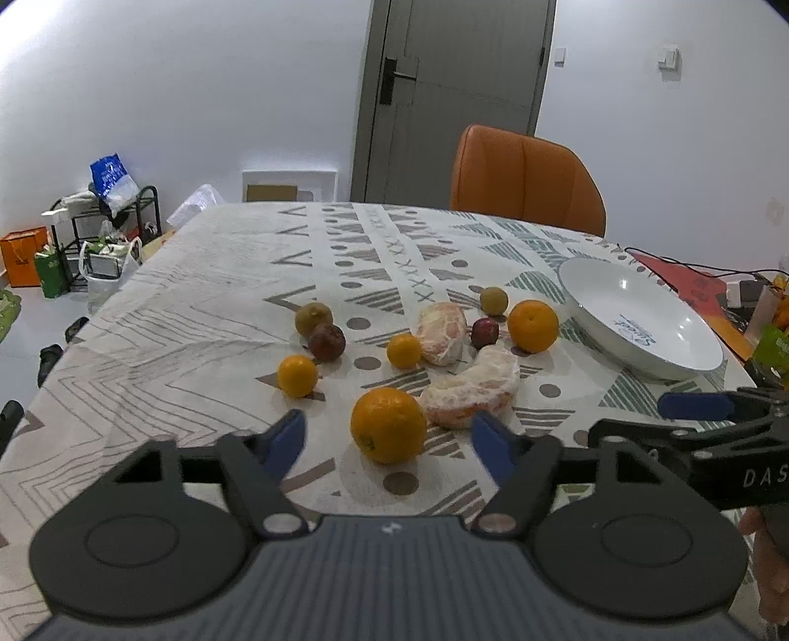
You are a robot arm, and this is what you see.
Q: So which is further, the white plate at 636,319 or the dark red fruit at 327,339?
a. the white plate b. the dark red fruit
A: a.
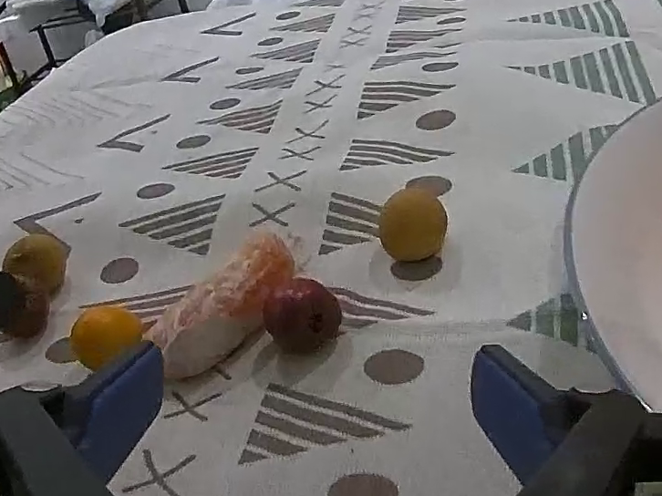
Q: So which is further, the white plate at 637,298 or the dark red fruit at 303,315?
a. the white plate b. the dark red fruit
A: b.
